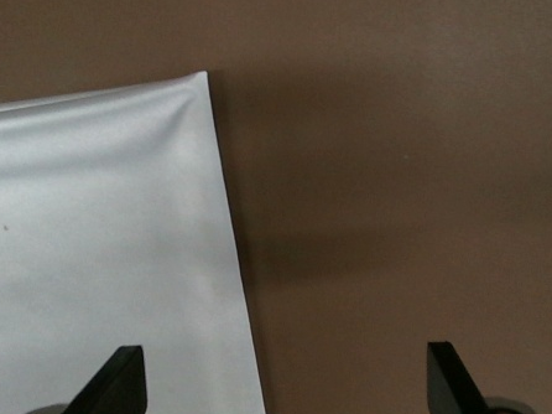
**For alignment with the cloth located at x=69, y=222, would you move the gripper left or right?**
Left.

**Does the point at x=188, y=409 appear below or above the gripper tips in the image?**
Below.

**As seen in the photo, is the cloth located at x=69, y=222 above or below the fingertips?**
Above.

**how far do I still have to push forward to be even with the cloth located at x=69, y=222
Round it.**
Around 14 cm.

